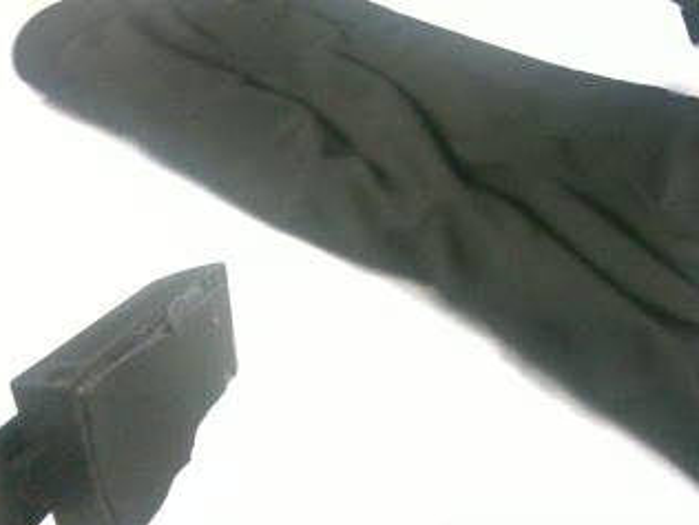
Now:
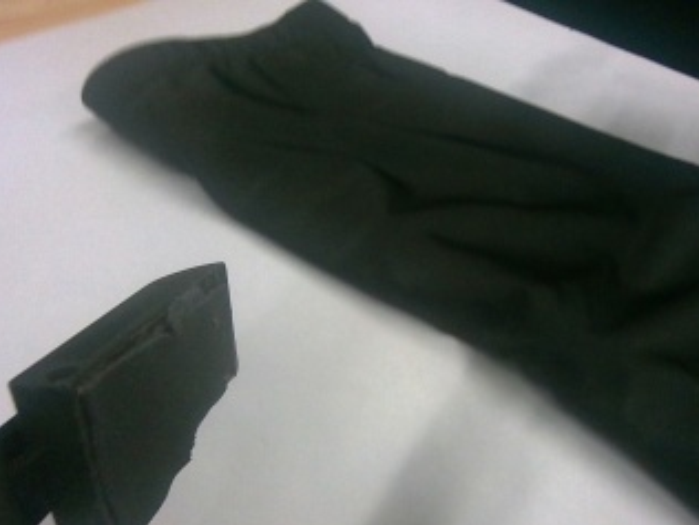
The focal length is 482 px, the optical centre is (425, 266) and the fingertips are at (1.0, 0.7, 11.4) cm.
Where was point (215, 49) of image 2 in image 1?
[134, 1]
